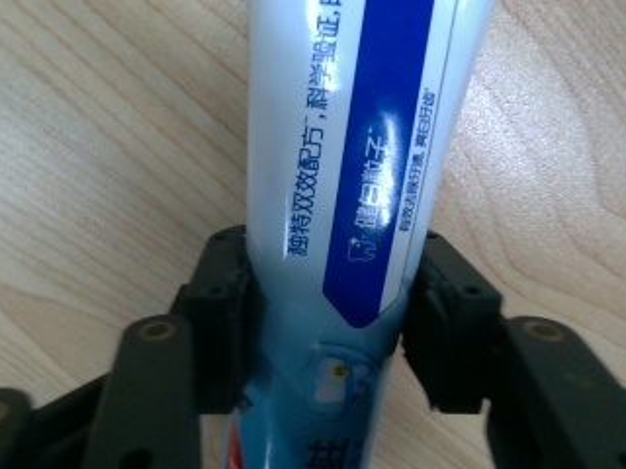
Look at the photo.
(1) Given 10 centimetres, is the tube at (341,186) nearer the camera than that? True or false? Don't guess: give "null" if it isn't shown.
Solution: true
